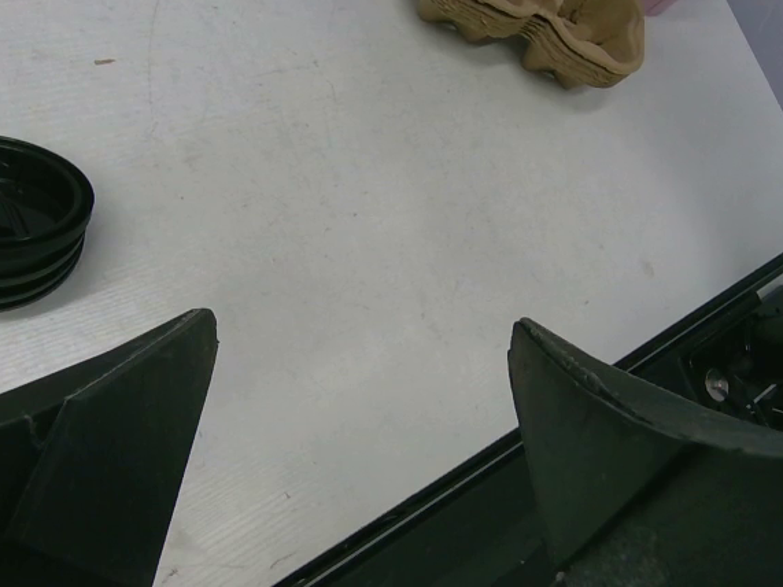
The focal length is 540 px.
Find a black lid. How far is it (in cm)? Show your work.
Position in the image: (17, 202)
Edge pixels: (17, 141), (17, 306)
Apparent span = 306 - 141 = 165 px
True span ≈ 8.7 cm
Depth = focal length · true span / apparent span = 540 · 8.7 / 165 = 28.5 cm
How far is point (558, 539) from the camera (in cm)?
10.7
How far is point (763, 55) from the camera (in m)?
0.696
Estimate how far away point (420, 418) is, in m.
0.380
